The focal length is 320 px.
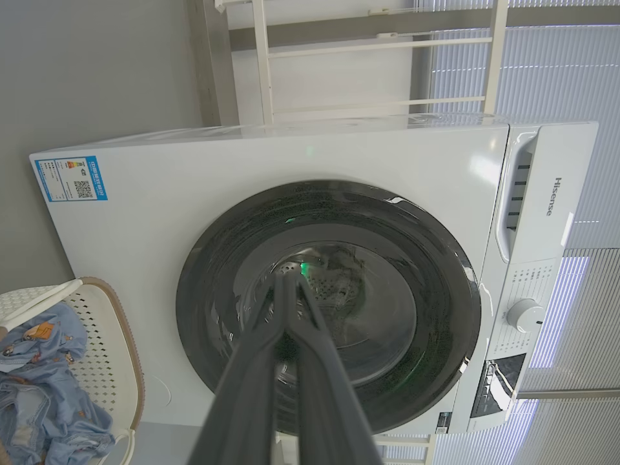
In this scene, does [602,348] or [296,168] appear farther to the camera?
[602,348]

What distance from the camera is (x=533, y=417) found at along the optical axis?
5.057 ft

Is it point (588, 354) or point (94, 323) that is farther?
point (588, 354)

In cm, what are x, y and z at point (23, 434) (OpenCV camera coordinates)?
(-34.2, 24.3, 35.5)

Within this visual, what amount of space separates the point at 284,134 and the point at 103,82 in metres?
0.456

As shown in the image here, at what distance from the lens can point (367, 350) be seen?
21.63 inches

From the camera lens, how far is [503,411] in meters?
0.601

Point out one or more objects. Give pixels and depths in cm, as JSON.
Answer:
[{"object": "white dial", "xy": [524, 316], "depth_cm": 48.4}]

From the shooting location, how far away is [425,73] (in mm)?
956

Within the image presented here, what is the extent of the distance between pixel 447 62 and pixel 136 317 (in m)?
1.033

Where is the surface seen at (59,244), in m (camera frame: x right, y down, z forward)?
(-0.406, 0.020, 0.494)

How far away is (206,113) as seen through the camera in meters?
0.786

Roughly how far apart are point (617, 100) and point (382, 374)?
4.148ft

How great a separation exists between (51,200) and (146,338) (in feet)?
0.898

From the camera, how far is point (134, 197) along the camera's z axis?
43.6 centimetres

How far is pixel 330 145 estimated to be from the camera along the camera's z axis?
15.60 inches

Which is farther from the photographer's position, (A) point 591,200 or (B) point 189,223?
(A) point 591,200

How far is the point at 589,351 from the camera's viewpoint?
1394 millimetres
